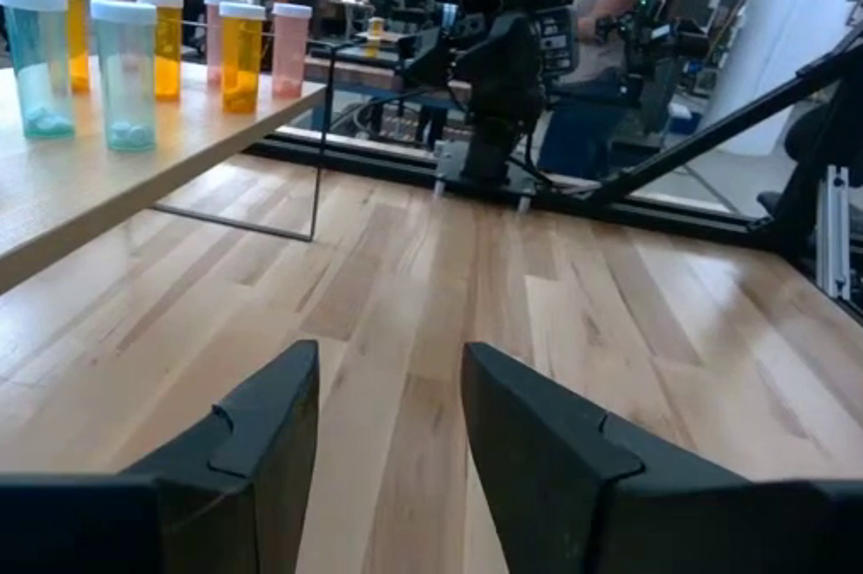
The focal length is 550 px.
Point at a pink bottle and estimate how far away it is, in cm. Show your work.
Position in the image: (291, 14)
Endpoints: (292, 5), (292, 95)
Apparent size = 95 - 5 = 90 px
Physical size ≈ 6.0 cm
Depth = focal length * physical size / apparent size = 550 * 6.0 / 90 = 36.7 cm
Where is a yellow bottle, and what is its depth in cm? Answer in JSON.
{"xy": [170, 75], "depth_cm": 34.7}
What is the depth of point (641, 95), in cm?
51.5
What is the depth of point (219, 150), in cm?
28.5
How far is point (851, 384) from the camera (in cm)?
41.9
